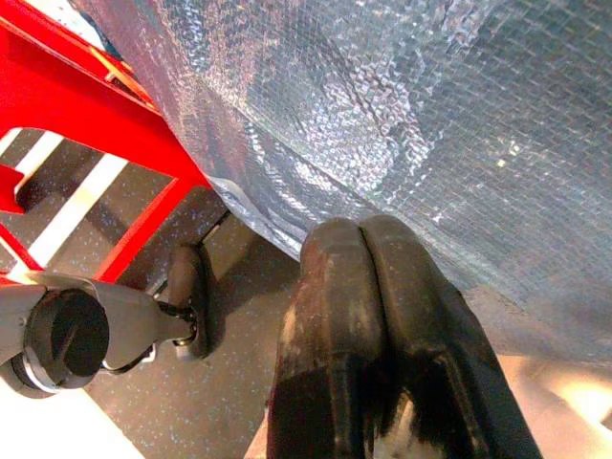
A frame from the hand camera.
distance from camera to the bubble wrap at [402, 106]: 118 mm
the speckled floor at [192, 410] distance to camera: 680 mm
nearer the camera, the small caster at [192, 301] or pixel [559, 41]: Pixel [559, 41]
